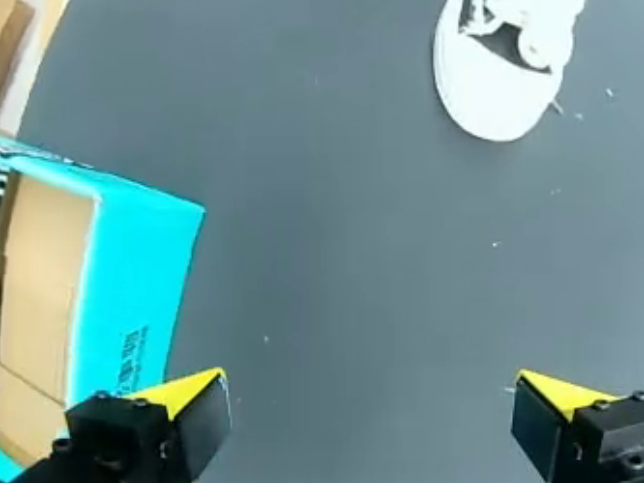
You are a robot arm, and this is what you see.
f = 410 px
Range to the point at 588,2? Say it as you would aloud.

two hundred eighty-one millimetres

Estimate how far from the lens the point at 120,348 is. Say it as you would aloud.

two hundred thirty millimetres

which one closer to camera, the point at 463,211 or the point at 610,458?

the point at 610,458

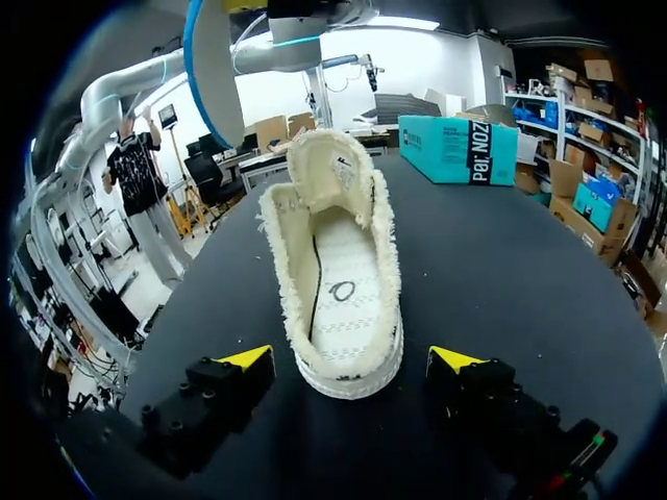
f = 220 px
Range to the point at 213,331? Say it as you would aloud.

one hundred eighty-two millimetres

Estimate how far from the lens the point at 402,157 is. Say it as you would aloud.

six hundred forty-six millimetres

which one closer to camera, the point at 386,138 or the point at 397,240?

the point at 397,240

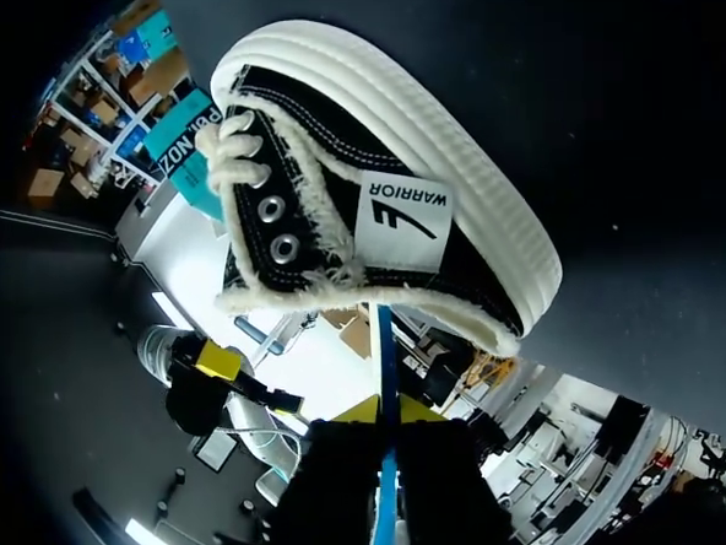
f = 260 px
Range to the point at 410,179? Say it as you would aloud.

ninety millimetres

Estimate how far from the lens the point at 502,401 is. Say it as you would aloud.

one thousand five hundred twenty-five millimetres

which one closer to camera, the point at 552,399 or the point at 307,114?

the point at 307,114

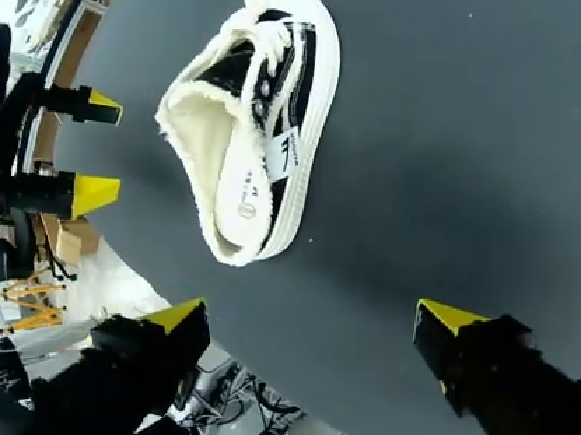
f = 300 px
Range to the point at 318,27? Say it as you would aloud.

two hundred eight millimetres

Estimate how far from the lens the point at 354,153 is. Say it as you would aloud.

two hundred forty millimetres

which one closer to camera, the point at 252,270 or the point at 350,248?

the point at 350,248

